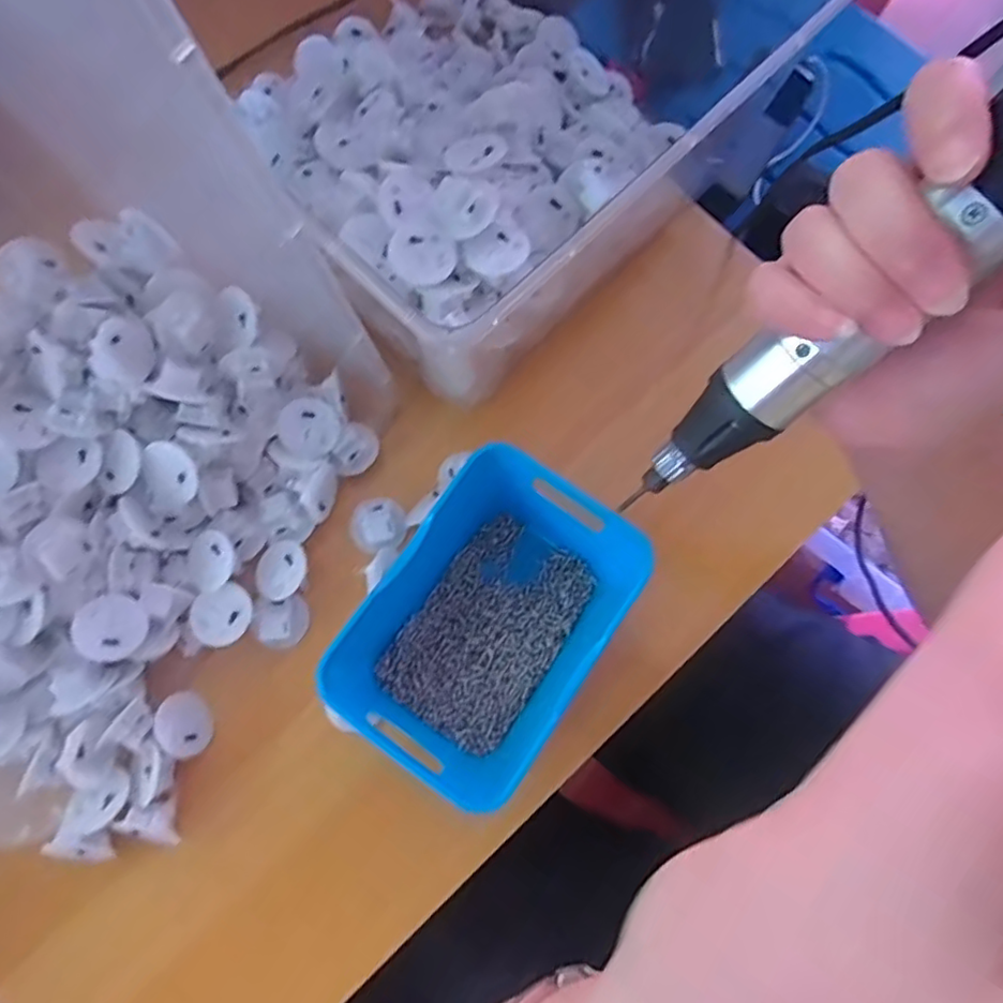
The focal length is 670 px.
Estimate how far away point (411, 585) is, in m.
0.314
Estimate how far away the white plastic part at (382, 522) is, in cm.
38.4
